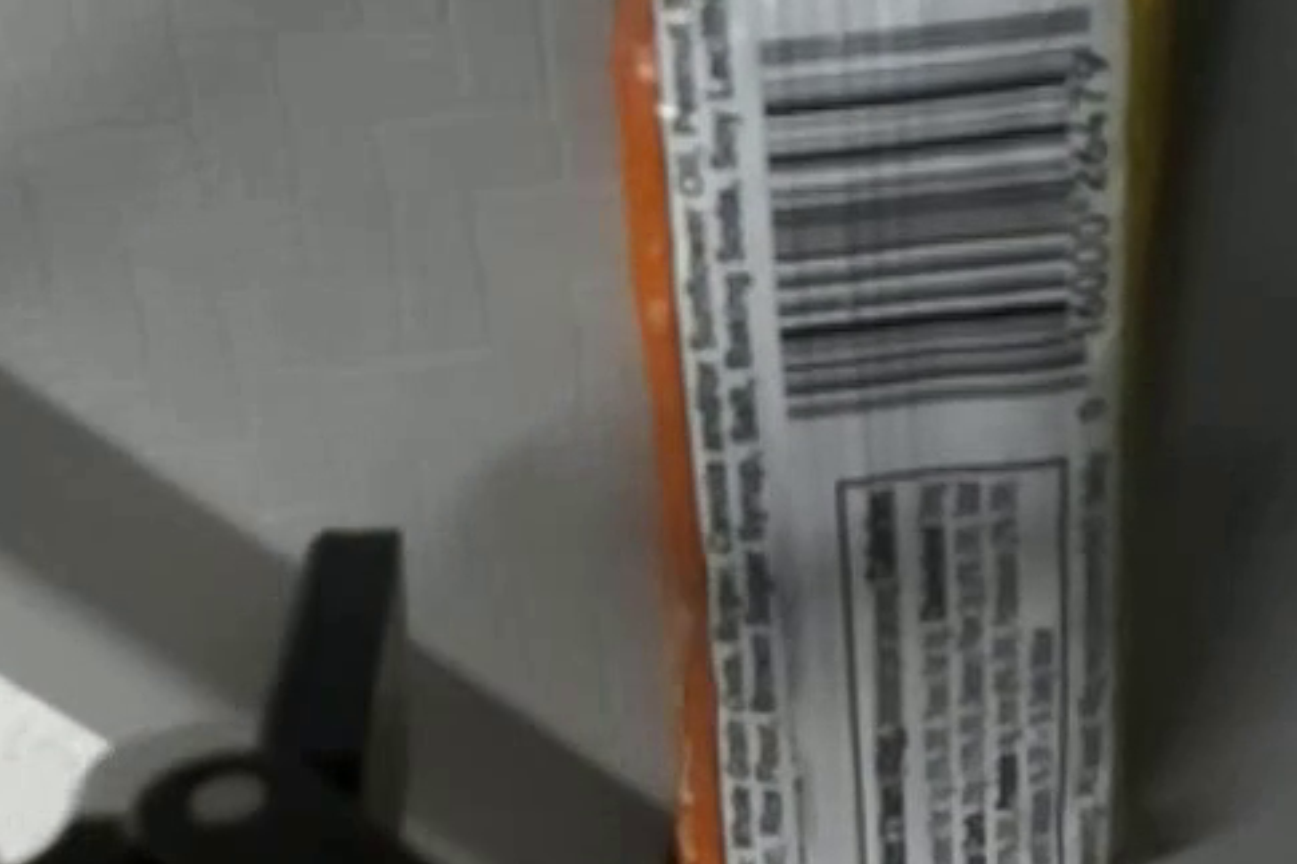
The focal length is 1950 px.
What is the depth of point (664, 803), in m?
0.212
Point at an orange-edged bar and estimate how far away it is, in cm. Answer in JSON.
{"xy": [921, 322], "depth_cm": 15.7}
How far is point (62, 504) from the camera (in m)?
0.190
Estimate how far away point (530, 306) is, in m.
0.185
